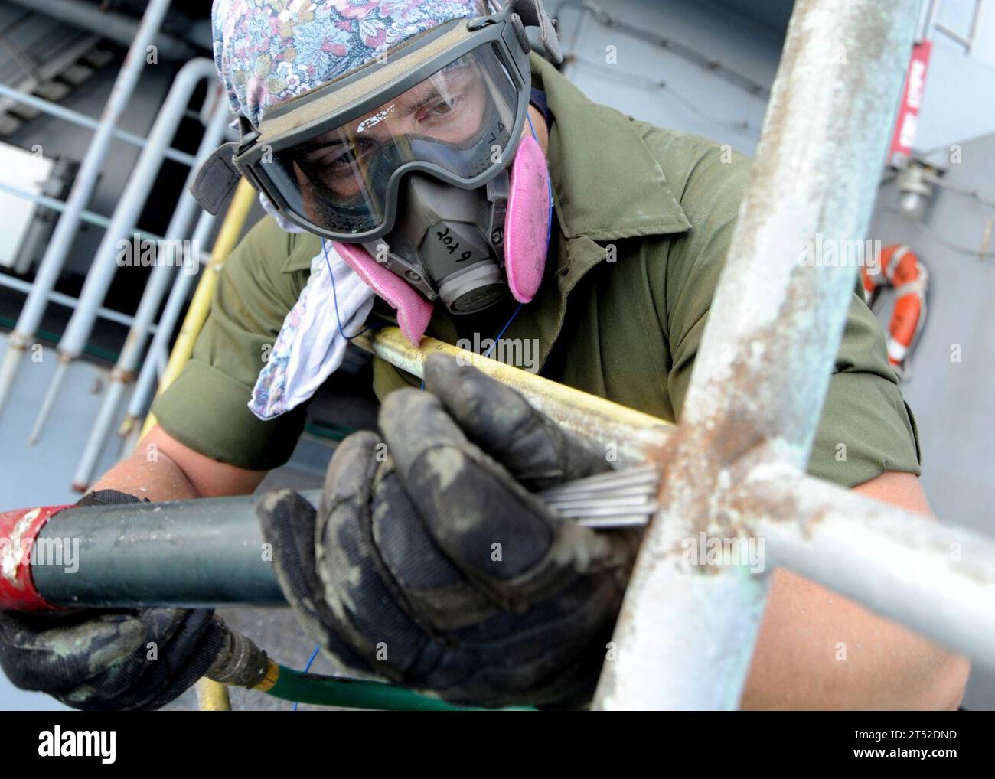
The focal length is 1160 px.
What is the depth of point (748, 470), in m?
0.549
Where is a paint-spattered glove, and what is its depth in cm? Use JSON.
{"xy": [456, 549], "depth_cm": 56.4}
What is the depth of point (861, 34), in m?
0.559
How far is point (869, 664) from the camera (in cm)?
65.7
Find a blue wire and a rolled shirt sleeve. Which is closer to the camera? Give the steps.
Blue wire: pixel (337, 299), depth ~ 87.4 cm
Rolled shirt sleeve: pixel (239, 356), depth ~ 99.2 cm
Depths: 87.4 < 99.2
Closer: blue wire
